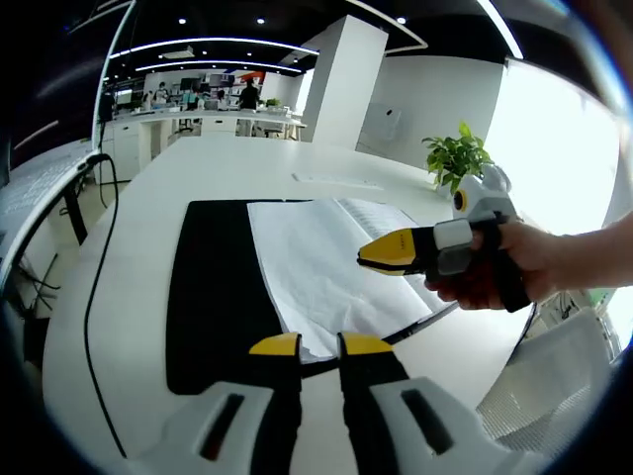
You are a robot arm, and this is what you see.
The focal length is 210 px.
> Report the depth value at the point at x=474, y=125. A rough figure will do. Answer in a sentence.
Measured from the camera, the point at x=474, y=125 is 178 cm away.
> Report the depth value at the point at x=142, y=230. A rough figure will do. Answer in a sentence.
Measured from the camera, the point at x=142, y=230 is 24 cm away.
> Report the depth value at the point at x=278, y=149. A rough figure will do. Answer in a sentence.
Measured from the camera, the point at x=278, y=149 is 77 cm away.
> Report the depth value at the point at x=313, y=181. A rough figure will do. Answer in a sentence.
Measured from the camera, the point at x=313, y=181 is 54 cm away.
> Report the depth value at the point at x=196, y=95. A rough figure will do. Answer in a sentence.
Measured from the camera, the point at x=196, y=95 is 371 cm away.
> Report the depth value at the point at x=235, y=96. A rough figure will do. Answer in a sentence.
Measured from the camera, the point at x=235, y=96 is 360 cm away.
